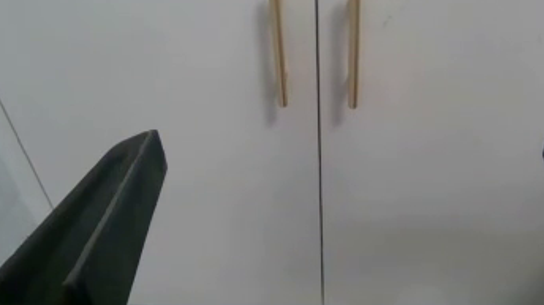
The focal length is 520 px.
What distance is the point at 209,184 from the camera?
2.352ft

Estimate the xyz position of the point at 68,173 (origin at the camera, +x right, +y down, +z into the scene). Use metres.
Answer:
(-0.277, 0.030, 0.731)

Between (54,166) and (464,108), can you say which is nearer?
(464,108)

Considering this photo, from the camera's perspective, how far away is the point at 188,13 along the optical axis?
0.560 meters

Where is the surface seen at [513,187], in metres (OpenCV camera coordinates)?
(0.325, 0.048, 0.664)

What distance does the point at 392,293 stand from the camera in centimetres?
83.9

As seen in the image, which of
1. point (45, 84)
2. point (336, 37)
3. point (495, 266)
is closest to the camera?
point (336, 37)

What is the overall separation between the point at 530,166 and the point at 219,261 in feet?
1.588

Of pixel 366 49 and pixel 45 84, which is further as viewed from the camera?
pixel 45 84

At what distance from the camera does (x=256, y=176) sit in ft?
2.295

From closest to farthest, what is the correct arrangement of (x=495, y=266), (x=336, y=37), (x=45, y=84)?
(x=336, y=37) → (x=45, y=84) → (x=495, y=266)

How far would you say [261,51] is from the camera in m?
0.578

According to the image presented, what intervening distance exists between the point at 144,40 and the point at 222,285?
44.7cm

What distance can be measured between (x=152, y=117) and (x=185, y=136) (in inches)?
1.84

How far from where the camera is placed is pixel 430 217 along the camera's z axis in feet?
2.346

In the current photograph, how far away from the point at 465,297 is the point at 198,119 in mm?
536

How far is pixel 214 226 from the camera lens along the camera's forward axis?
773 millimetres

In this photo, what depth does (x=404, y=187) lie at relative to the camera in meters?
0.685

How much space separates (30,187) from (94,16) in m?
0.305

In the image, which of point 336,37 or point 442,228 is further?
point 442,228

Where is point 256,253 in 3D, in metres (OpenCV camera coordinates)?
(-0.022, 0.159, 0.802)

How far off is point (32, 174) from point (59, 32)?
0.239 m

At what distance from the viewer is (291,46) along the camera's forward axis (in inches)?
22.42
